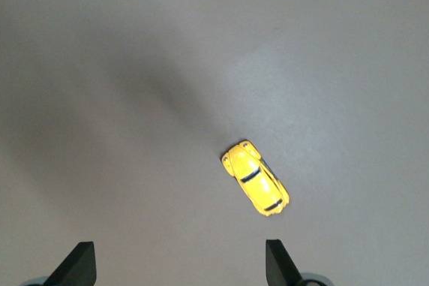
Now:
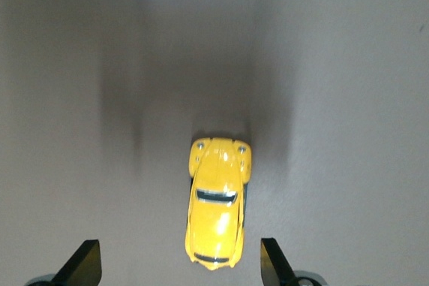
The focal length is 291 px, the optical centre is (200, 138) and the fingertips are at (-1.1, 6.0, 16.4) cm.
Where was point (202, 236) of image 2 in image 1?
[261, 198]
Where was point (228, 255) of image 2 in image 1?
[279, 197]
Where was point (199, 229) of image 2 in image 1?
[257, 196]
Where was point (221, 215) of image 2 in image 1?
[260, 181]
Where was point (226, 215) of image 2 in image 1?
[262, 180]
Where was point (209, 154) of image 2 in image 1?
[232, 159]
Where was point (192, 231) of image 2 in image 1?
[254, 200]
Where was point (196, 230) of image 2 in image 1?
[255, 197]
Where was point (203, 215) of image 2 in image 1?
[252, 188]
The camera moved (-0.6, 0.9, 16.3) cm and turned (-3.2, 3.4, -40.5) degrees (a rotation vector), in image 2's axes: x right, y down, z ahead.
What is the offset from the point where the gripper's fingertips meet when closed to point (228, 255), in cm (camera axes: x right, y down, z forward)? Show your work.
Same point in image 1: (279, 197)
Lens distortion: small
Without the rotation = (279, 197) rotated by (3.2, -3.4, 40.5) degrees = (211, 211)
Parallax in y = 211 − 255 = -44 px
Pixels from centre = 211 − 138 = 73 px
Depth = (focal length × move down − pixels from centre × move ahead) / parallax = (291 × 0.9 − 73 × 16.3) / (-44) = (261.9 − 1189.9) / (-44) = -928 / (-44) = 21.1 cm
Right of the camera = (x − centre x) × depth / focal length = (228 − 200) × 21.1 / 291 = 2.0 cm
Down from the camera = (y − centre y) × depth / focal length = (255 − 138) × 21.1 / 291 = 8.5 cm
From the fingertips = (right, down, depth) − fingertips = (2.0, 8.5, 21.1) − (-1.1, 6.0, 16.4) = (3.1, 2.5, 4.7) cm
Between the fingers? no
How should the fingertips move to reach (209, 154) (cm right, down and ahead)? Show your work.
Same point in image 1: (232, 159)
Lens distortion: small
Without the rotation = (232, 159) rotated by (3.2, -3.4, 40.5) degrees = (200, 154)
Parallax in x = 200 − 209 = -9 px, too small to triangulate
Depth ≈ 19.8 cm
Right of the camera = (x − centre x) × depth / focal length = (209 − 200) × 19.8 / 291 = 0.6 cm
Down from the camera = (y − centre y) × depth / focal length = (154 − 138) × 19.8 / 291 = 1.1 cm
From the fingertips = (right, down, depth) − fingertips = (0.6, 1.1, 19.8) − (-1.1, 6.0, 16.4) = (1.7, -4.9, 3.4) cm
Between the fingers? no
